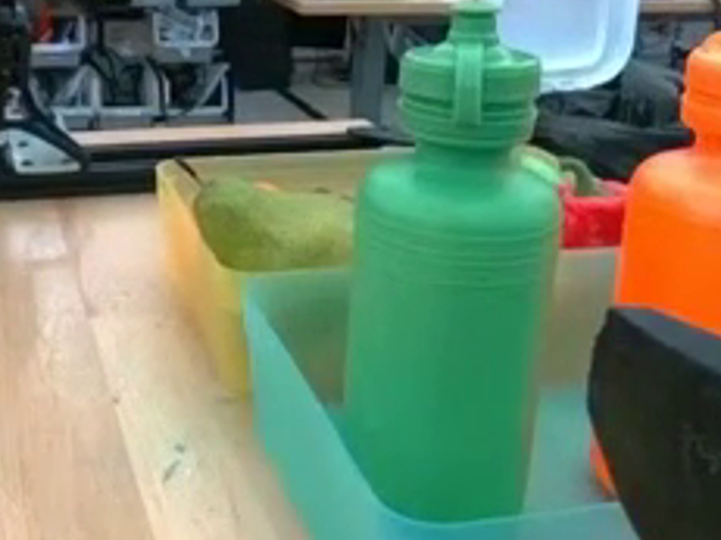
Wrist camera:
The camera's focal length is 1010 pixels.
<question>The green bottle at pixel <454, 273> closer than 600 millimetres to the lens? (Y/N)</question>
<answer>Y</answer>
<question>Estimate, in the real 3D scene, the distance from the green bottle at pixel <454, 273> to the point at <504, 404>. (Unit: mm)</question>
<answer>55 millimetres</answer>
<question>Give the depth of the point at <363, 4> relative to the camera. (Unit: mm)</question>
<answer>2264 millimetres</answer>
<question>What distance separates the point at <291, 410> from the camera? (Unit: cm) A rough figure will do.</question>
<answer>40 centimetres</answer>
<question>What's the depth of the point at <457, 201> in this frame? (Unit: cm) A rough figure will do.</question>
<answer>35 centimetres</answer>
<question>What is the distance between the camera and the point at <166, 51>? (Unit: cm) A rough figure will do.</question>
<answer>225 centimetres</answer>
